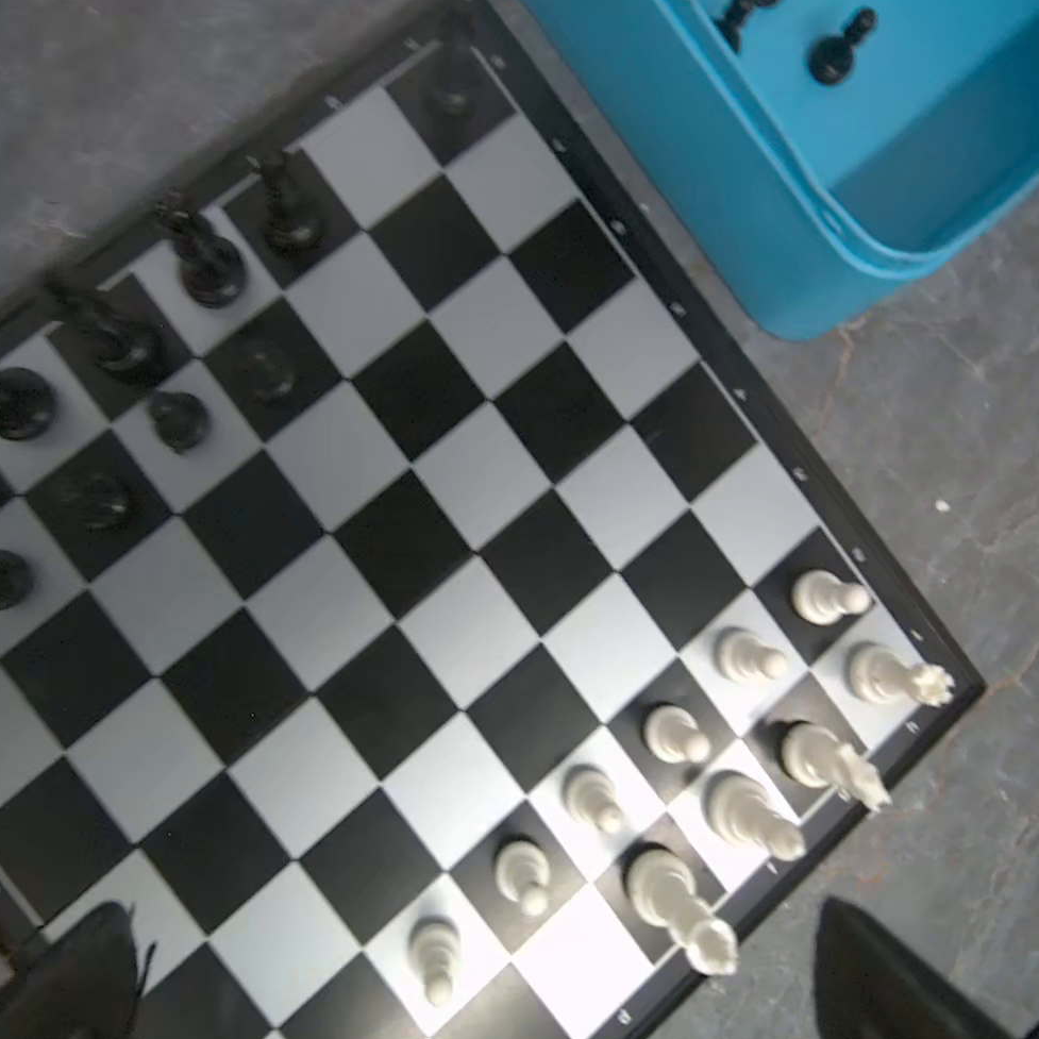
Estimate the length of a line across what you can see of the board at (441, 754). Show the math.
Real span ≈ 27.7 cm
Edges: (80, 259), (645, 1033)
Apparent span = √((645 − 80)² + (1033 − 259)²) = 958 px
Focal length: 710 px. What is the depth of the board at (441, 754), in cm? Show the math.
Depth = focal length × real span ÷ apparent span = 710 × 27.7 ÷ 958 = 20.5 cm
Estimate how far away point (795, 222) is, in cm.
20.6
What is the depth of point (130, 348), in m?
0.205
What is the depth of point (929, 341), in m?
0.261
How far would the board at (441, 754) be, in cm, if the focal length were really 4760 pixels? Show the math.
Depth = focal length × real span ÷ apparent span = 4760 × 27.7 ÷ 958 = 137.6 cm
